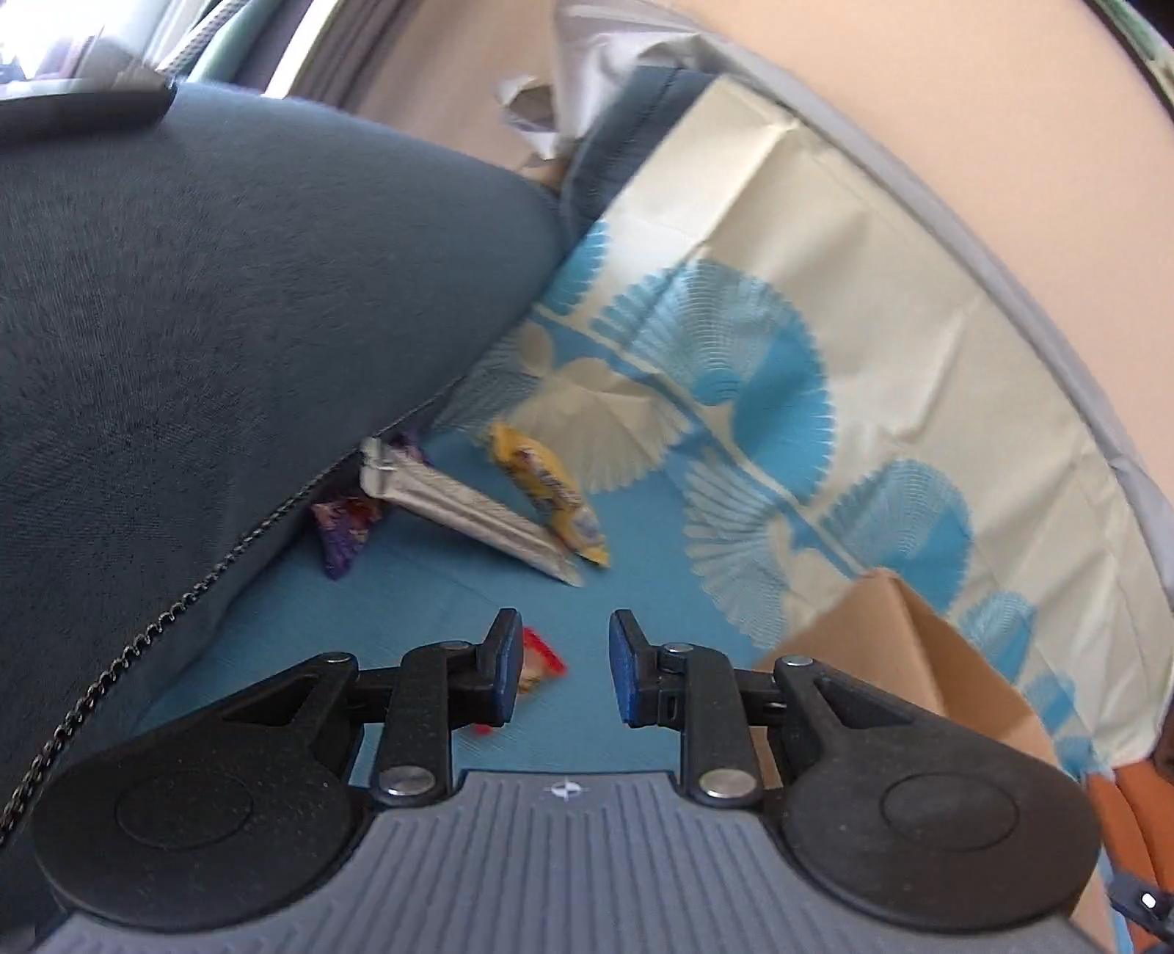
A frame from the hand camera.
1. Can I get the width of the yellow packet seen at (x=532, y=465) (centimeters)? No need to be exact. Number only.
3
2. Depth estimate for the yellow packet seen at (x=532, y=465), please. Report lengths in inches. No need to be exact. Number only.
13
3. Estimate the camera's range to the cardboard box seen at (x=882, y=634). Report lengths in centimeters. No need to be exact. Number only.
27
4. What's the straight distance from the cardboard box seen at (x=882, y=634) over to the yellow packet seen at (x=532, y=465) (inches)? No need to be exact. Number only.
9
